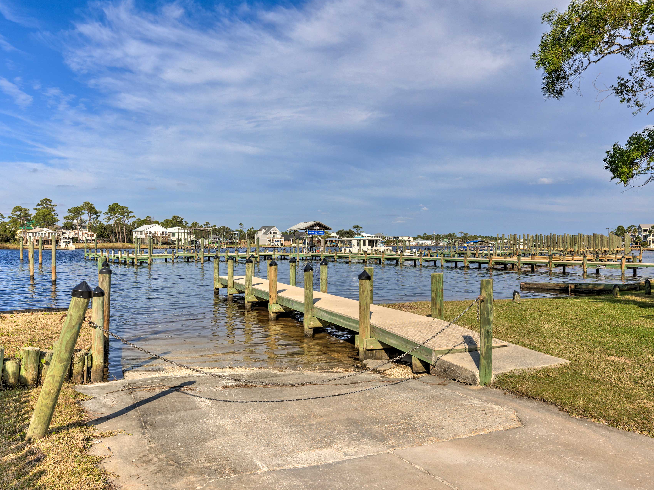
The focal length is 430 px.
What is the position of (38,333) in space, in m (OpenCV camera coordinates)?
(-7.71, 2.37, 11.50)

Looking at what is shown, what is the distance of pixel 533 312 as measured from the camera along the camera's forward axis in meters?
13.9

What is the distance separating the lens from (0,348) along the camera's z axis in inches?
271

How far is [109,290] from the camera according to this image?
10.7 meters

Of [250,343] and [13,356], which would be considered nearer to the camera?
[13,356]

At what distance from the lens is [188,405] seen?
6.44 meters

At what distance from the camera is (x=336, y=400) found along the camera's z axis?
660cm

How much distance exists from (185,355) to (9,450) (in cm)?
710

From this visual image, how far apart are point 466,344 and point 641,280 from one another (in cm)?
3386

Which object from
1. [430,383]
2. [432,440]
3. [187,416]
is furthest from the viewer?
[430,383]

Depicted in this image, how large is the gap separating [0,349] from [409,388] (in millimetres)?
6632

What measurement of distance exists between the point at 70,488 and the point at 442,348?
6.29 m

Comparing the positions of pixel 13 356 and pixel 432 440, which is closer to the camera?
pixel 432 440

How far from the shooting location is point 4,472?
4.03 meters

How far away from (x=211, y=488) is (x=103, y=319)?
6.01 m

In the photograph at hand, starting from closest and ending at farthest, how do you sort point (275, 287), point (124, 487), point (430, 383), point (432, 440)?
point (124, 487)
point (432, 440)
point (430, 383)
point (275, 287)

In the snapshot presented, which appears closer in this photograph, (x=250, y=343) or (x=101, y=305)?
(x=101, y=305)

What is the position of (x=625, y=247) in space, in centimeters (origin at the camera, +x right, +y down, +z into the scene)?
(3672, 28, 5306)

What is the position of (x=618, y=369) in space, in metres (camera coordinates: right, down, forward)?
(5.04, 2.17, 7.47)

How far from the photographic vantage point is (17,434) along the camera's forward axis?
16.4 ft

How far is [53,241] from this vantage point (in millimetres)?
33233

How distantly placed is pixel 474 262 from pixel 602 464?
5105cm

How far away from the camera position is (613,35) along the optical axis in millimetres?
13174
